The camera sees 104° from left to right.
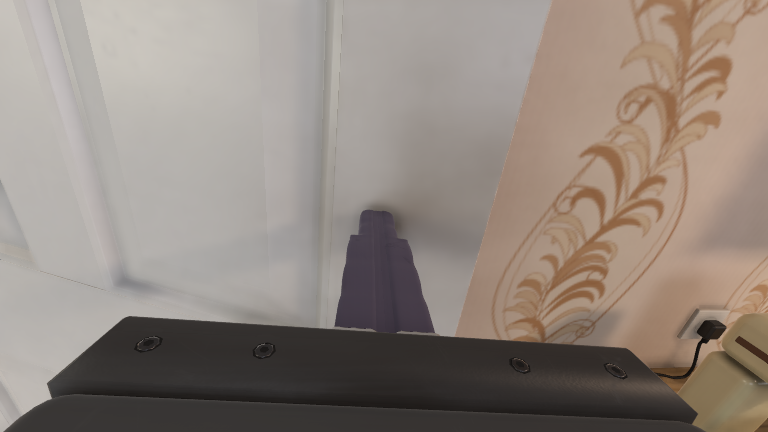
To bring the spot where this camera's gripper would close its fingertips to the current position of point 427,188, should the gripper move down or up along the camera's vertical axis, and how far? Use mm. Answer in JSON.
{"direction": "up", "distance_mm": 25}

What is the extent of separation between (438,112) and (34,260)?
0.45 meters

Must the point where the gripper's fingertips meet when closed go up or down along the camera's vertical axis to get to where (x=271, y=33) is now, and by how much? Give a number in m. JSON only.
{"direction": "up", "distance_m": 0.118}

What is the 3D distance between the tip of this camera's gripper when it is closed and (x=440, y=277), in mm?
59

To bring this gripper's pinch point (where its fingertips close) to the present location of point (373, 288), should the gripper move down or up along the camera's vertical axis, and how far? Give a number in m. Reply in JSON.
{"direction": "down", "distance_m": 0.020}

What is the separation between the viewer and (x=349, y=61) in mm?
175

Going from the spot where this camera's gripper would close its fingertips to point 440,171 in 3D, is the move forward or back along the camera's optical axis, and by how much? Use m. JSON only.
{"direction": "back", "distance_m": 0.021}

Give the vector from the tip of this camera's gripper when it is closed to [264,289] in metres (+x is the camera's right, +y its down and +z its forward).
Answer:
(-0.099, 0.057, 0.058)

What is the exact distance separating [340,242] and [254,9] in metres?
0.15

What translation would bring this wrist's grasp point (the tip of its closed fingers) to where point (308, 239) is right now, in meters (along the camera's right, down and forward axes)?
(-0.055, 0.011, 0.036)

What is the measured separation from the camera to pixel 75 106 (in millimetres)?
246

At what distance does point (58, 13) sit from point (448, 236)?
320mm

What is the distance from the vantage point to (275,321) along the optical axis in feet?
0.94

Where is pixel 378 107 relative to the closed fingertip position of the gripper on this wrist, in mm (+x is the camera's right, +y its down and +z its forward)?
(3, -72, -27)

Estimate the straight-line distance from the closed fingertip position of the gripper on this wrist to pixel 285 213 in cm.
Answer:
7.5

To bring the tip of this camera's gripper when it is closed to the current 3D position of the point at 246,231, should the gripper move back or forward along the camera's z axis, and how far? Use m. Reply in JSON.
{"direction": "forward", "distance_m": 0.038}

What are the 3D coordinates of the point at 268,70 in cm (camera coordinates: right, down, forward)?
(-7.3, -9.2, 19.3)

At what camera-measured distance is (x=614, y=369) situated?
73 mm

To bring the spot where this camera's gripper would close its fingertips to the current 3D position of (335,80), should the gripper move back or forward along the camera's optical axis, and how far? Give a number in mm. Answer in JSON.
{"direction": "back", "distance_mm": 26}

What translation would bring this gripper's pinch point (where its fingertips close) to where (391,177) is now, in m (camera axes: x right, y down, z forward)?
(0.011, -0.032, -0.012)
